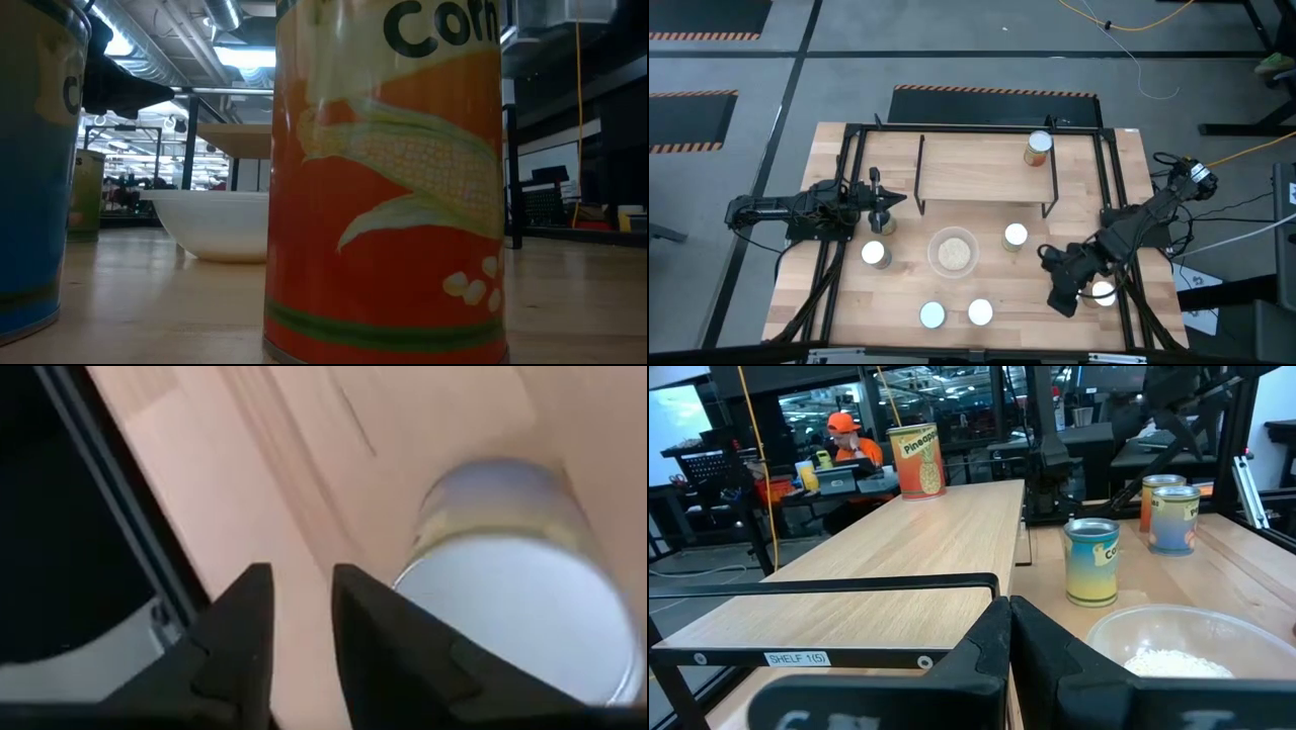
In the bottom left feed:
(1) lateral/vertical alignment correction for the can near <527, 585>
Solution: right by 5.9 cm, then down by 1.6 cm
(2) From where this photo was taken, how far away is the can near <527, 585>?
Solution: 13.9 cm
